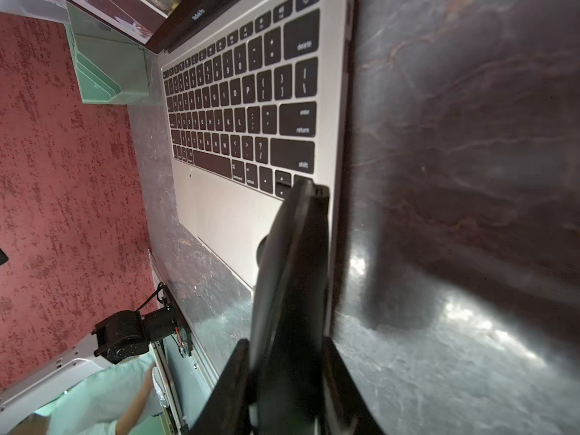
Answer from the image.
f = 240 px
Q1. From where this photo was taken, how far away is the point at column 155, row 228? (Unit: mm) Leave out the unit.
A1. 609

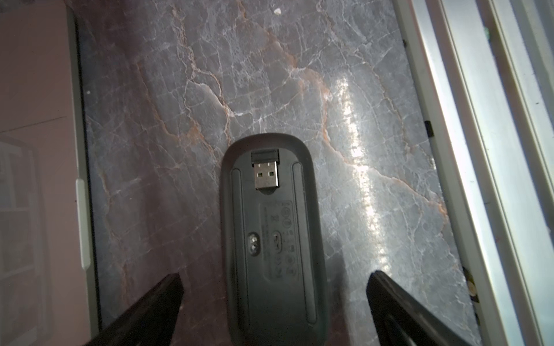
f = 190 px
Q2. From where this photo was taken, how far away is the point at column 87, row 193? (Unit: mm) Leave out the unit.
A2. 130

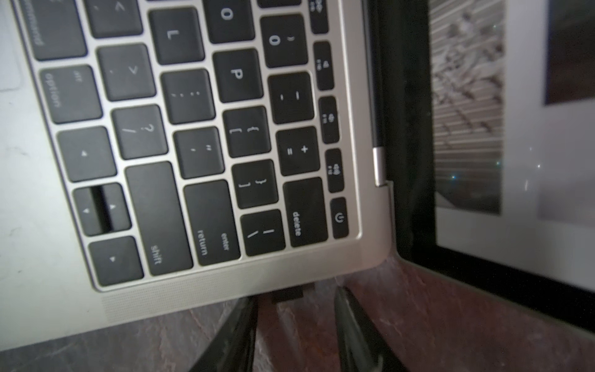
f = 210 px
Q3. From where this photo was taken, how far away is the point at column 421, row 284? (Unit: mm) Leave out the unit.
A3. 109

